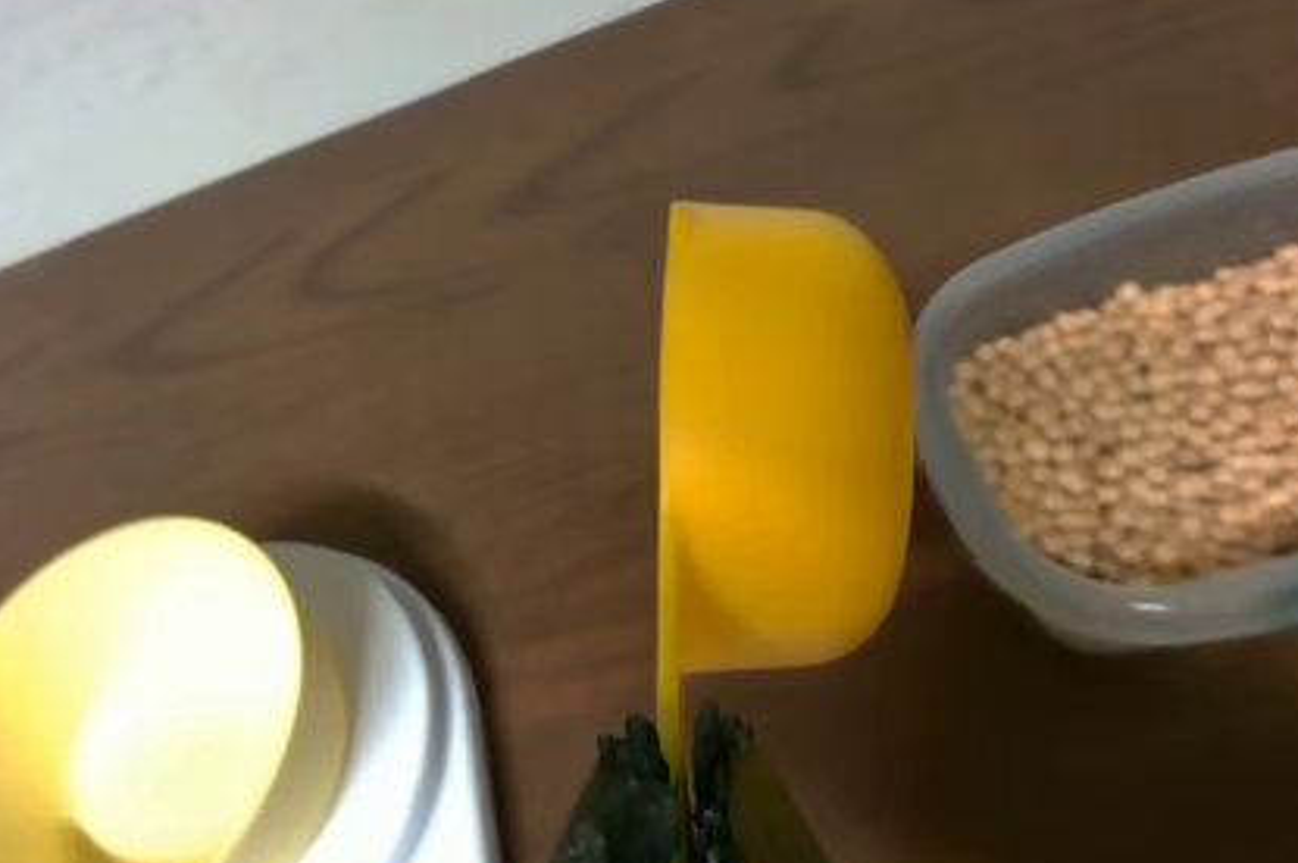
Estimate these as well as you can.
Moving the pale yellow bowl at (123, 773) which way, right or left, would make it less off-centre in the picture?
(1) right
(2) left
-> (1)
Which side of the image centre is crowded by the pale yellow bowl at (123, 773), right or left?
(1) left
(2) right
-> (1)
